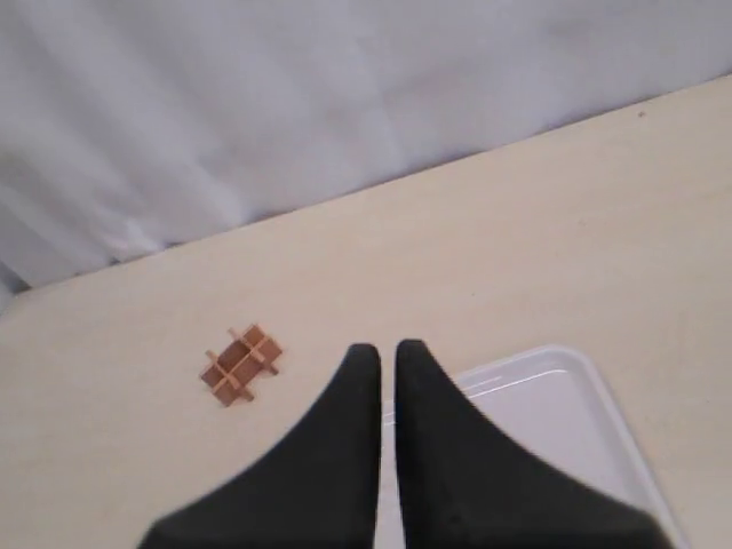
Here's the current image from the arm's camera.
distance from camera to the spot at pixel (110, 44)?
57.7 centimetres
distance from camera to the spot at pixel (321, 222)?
70.8 centimetres
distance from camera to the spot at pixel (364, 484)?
6.5 centimetres
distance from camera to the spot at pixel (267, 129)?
65.2 centimetres
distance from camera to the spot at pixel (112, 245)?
80.8 centimetres
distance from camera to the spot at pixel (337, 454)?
7.2 centimetres
